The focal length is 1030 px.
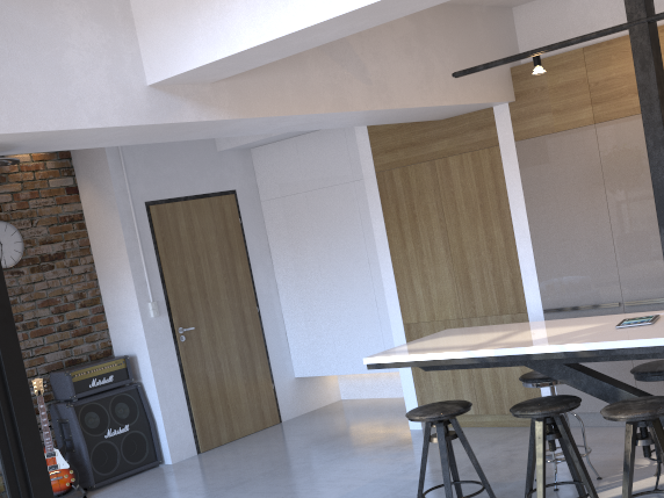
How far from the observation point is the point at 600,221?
6595mm

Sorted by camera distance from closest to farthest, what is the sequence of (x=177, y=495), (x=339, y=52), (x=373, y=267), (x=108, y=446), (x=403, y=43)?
1. (x=339, y=52)
2. (x=403, y=43)
3. (x=177, y=495)
4. (x=108, y=446)
5. (x=373, y=267)

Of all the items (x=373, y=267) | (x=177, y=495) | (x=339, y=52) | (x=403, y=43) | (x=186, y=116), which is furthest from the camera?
(x=373, y=267)

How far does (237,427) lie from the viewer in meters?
8.87

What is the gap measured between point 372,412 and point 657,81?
4821mm

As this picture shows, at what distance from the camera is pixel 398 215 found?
7691 millimetres

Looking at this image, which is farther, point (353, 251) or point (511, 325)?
point (353, 251)

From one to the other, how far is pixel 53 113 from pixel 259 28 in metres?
0.91

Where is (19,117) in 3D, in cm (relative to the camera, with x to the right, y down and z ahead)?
(-123, -51, 418)

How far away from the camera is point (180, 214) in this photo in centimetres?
872

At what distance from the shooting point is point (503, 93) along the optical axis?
6799mm

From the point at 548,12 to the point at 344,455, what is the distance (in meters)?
3.39

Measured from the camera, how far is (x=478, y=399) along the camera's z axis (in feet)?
24.4

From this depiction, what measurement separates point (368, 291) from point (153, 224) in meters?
1.86

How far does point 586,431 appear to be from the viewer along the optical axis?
6.79 meters

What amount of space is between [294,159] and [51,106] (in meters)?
4.85

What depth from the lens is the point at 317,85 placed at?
5489 millimetres

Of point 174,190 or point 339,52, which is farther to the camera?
point 174,190

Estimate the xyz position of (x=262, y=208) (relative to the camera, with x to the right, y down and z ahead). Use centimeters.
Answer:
(-62, -36, 941)

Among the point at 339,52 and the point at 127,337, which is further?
the point at 127,337

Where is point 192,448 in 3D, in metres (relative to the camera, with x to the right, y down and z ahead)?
(-1.16, 1.66, 8.50)

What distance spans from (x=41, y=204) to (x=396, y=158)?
9.45 feet

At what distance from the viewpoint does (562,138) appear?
6700mm
